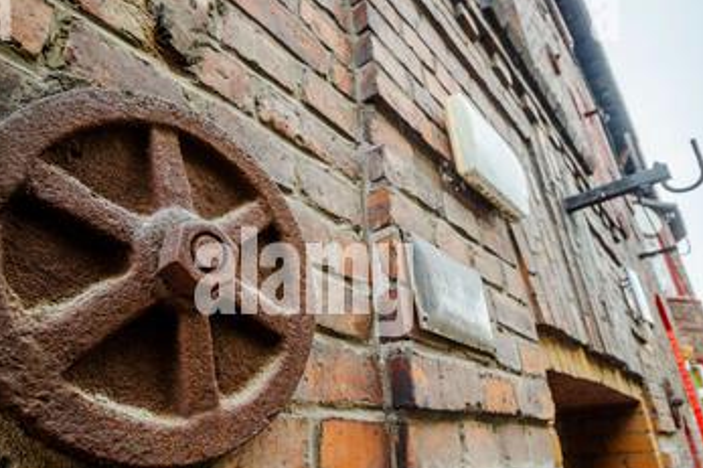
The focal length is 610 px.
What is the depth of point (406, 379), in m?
0.66
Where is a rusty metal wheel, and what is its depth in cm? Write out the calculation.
Pixel: (116, 282)
Edge pixels: (11, 120), (221, 452)
Size in pixels = sqrt((221 - 11)^2 + (452 - 120)^2) = 393 px
Actual size ≈ 28.4 cm
Distance = focal length * actual size / size in pixels = 610 * 28.4 / 393 = 44.1 cm
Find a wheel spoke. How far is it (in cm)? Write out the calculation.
Pixel: (92, 319)
Edge pixels: (41, 345), (146, 286)
Size in pixels = sqrt((146 - 41)^2 + (345 - 286)^2) = 120 px
Actual size ≈ 8.2 cm
Distance = focal length * actual size / size in pixels = 610 * 8.2 / 120 = 41.7 cm
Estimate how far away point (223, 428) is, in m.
0.46
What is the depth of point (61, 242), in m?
0.44
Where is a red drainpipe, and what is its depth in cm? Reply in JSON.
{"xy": [695, 450], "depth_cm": 247.9}
